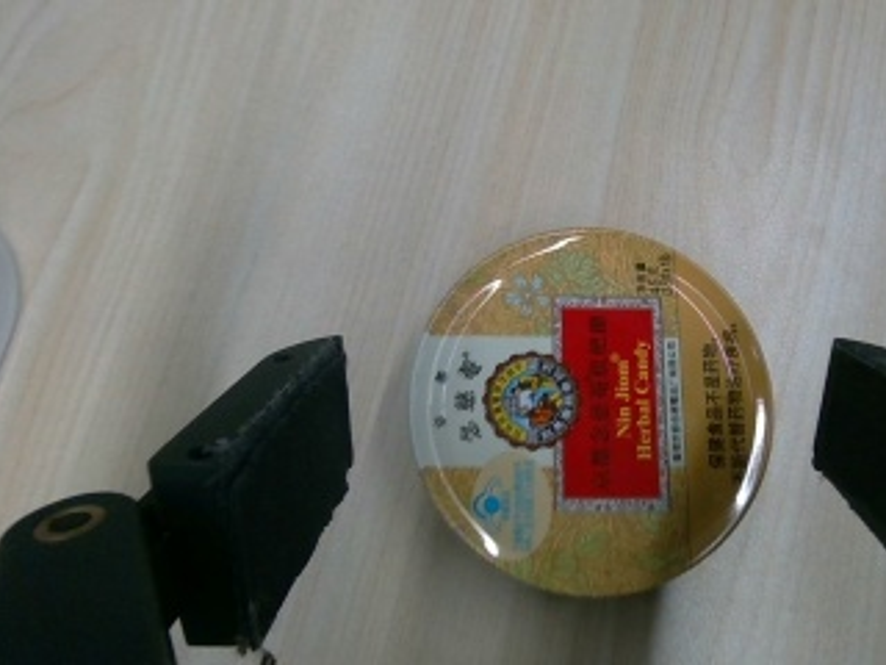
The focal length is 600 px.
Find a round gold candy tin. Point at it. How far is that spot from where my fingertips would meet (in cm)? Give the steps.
Where the fingertips would meet: at (583, 372), depth ≈ 11.4 cm
Round gold candy tin: at (593, 411), depth ≈ 11.4 cm
Ahead = object depth − fingertip depth = 11.4 − 11.4 = 0.0 cm
Right of the fingertips ≈ 0.2 cm
Down from the fingertips ≈ 0.7 cm
Straight-line distance = √(ahead² + right² + down²) = √(0.0² + 0.2² + 0.7²) = 0.7 cm
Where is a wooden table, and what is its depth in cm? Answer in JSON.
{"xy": [358, 139], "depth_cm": 15.1}
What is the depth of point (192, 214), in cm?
14.5
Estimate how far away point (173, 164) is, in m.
0.147
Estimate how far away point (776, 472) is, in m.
0.137
